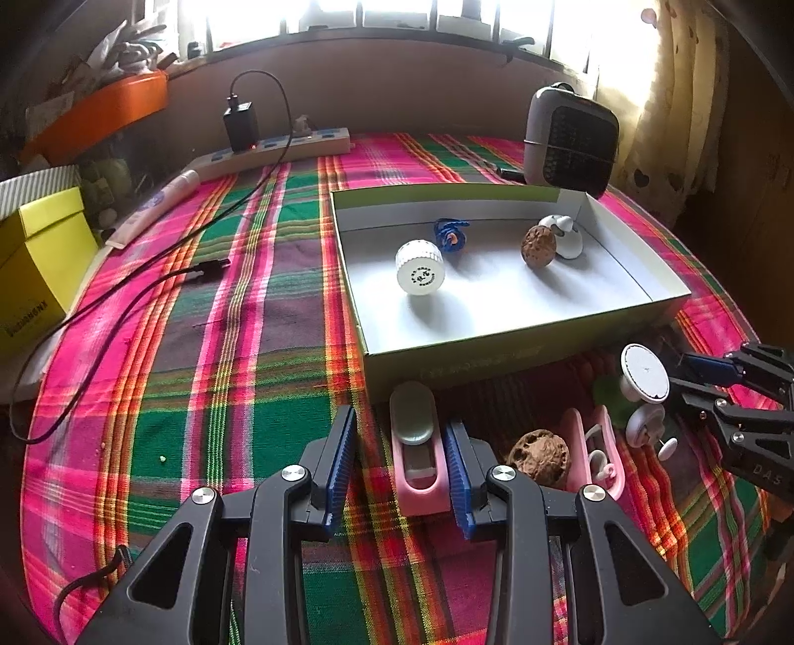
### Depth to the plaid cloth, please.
13.7 cm.

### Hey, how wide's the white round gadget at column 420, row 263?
2.6 cm.

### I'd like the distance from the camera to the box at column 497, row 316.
16.8 cm.

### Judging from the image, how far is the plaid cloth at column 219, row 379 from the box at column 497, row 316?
15.5 cm.

